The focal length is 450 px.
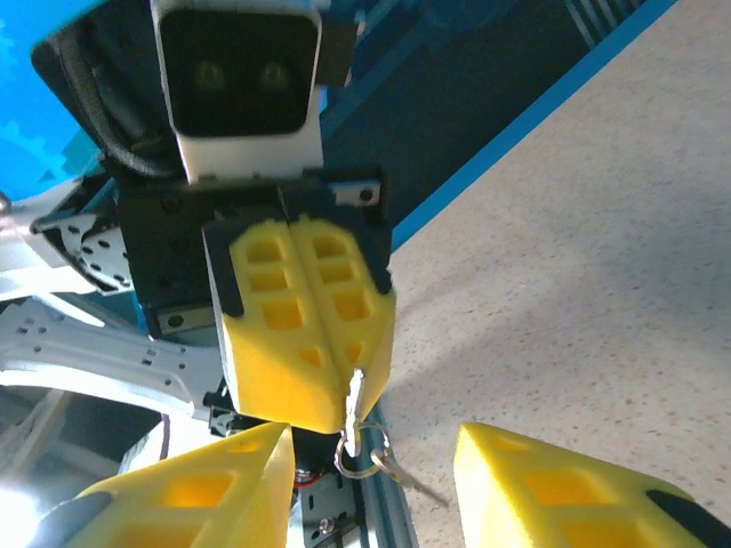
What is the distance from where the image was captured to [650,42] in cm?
53.4

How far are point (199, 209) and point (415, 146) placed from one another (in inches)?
22.00

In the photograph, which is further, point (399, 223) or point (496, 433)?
point (399, 223)

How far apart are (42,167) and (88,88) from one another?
0.522 metres

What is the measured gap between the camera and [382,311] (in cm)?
12.8

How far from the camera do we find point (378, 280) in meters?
0.135

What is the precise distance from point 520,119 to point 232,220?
23.99 inches

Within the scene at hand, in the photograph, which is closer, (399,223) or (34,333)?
(34,333)

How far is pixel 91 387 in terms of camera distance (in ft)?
1.254

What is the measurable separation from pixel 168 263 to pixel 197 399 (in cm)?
26.8

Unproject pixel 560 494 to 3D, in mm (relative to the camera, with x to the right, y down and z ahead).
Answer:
(31, 35, 72)

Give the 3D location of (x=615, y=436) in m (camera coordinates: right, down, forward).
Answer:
(0.168, 0.107, 0.300)

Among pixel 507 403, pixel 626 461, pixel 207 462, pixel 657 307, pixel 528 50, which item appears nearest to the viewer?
pixel 207 462

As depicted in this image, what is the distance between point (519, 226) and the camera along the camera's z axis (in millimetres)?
499

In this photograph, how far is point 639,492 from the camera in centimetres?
6.2

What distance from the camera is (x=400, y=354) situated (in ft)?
1.665

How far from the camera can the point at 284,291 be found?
125mm

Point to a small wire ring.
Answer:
[362, 458]
